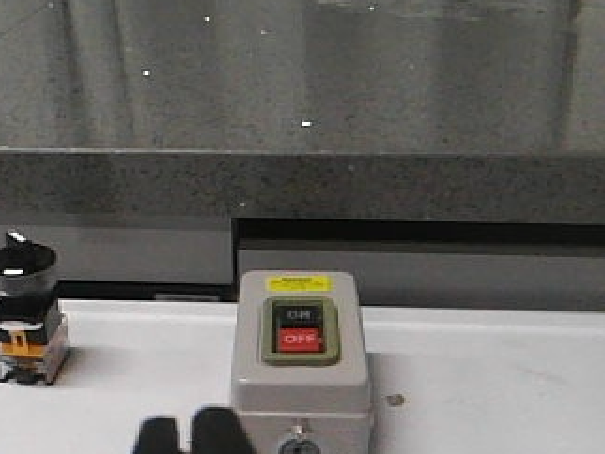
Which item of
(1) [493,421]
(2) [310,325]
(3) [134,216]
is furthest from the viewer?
(3) [134,216]

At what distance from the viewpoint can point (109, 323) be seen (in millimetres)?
511

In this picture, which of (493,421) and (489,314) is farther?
(489,314)

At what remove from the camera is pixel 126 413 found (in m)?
0.44

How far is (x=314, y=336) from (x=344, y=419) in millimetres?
39

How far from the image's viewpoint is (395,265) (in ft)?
1.75

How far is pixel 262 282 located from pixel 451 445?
11.4cm

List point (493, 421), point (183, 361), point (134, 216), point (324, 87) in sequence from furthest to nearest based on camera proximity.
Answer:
1. point (324, 87)
2. point (134, 216)
3. point (183, 361)
4. point (493, 421)

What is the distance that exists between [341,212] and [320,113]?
0.275 ft

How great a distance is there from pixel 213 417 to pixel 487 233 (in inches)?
17.10

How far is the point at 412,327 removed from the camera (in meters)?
0.52

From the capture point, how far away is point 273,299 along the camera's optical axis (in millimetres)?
436

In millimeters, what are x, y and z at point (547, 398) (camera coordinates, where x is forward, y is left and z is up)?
(461, -115, -82)

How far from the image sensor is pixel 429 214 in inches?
19.88

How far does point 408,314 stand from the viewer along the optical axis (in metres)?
0.53

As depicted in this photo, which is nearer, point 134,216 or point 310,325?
point 310,325

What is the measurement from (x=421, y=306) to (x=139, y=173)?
0.581ft

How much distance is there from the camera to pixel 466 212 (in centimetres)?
50.4

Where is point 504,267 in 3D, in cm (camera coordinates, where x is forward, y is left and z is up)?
(53.3, -11.0, -2.2)

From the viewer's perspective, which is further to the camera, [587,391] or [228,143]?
[228,143]

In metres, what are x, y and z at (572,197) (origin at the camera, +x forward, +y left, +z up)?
(0.499, -0.136, 0.015)

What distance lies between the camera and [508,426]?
1.440 ft

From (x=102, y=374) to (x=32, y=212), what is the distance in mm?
107
